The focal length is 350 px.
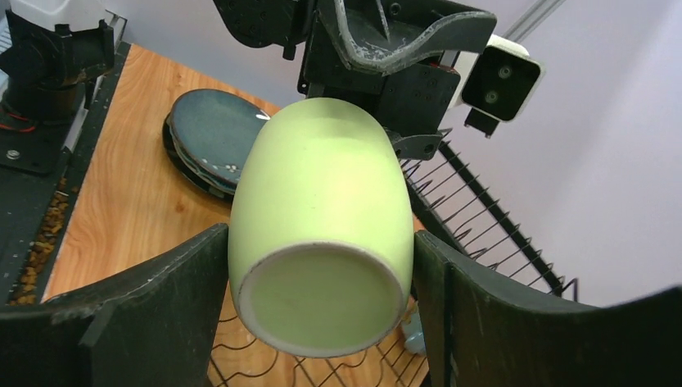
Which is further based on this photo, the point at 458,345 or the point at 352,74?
the point at 352,74

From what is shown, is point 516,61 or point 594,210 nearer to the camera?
point 516,61

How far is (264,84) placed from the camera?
2.578ft

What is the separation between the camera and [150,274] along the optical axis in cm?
9.1

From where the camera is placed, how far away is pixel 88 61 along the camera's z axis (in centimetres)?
38.0

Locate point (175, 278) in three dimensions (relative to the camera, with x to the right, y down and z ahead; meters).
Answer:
(-0.045, 0.023, 0.094)

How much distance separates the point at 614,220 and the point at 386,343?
1.432 feet

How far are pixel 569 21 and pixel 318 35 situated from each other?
2.607ft

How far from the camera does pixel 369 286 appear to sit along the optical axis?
0.110 meters

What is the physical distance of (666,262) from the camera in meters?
0.529

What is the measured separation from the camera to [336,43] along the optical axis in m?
0.141

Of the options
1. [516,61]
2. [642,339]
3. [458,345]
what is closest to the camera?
[642,339]

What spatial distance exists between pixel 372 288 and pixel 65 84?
44.5cm

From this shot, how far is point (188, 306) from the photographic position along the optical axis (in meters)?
0.103

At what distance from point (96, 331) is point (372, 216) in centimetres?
7.6

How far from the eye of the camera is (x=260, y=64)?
0.752 meters

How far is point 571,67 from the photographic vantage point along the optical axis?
2.343ft

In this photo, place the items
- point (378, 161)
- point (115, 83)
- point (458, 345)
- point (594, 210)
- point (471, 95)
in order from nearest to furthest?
point (458, 345), point (378, 161), point (471, 95), point (115, 83), point (594, 210)

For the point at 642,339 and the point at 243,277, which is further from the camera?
the point at 243,277

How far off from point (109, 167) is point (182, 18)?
36.8 cm

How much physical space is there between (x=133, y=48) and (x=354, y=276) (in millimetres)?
698

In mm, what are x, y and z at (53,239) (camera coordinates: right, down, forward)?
(-309, 49, 368)

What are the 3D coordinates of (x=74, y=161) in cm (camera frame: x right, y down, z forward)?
(-33.5, -4.0, 43.2)
